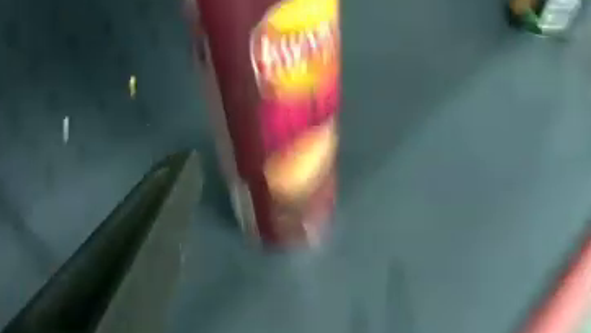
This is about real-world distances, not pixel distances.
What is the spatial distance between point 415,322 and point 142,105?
0.244m

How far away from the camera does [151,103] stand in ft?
1.339

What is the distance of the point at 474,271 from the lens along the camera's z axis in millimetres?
322

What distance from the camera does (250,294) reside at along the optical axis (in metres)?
0.327

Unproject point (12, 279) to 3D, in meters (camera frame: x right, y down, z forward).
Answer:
(-0.169, 0.070, 0.348)

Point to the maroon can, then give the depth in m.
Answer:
(278, 87), 0.234 m

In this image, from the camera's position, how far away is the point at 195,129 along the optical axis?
41.0 centimetres

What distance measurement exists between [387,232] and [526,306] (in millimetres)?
98

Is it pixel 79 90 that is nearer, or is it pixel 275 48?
pixel 275 48

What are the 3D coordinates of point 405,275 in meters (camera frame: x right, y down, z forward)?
(0.070, 0.068, 0.324)

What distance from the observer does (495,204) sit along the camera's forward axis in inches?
13.79

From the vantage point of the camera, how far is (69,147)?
14.90 inches

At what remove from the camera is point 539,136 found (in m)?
0.385

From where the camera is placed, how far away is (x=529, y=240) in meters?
0.331

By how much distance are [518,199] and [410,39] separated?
0.180 m

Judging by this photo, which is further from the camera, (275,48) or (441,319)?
(441,319)

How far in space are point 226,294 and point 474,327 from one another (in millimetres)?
150

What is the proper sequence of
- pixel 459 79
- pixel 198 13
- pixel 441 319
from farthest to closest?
pixel 459 79
pixel 441 319
pixel 198 13
